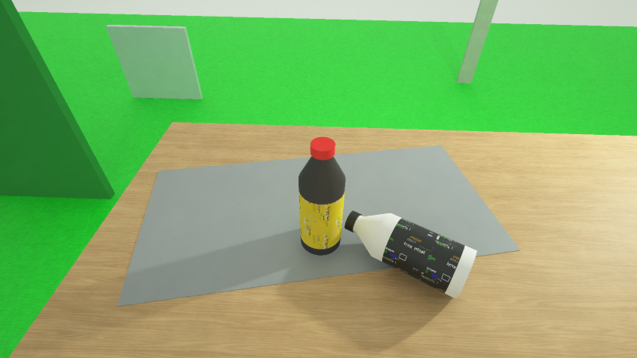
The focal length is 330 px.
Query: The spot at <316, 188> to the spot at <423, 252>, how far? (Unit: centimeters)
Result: 16.0
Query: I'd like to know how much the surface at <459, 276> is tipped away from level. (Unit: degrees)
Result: 49
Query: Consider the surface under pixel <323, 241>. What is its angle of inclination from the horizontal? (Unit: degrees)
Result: 90
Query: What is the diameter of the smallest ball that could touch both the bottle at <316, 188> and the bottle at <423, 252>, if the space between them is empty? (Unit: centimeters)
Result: 0.4
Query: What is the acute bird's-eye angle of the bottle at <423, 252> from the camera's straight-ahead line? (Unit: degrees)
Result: 58
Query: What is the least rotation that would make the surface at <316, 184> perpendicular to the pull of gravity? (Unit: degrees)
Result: 63
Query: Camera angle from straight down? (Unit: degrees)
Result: 49
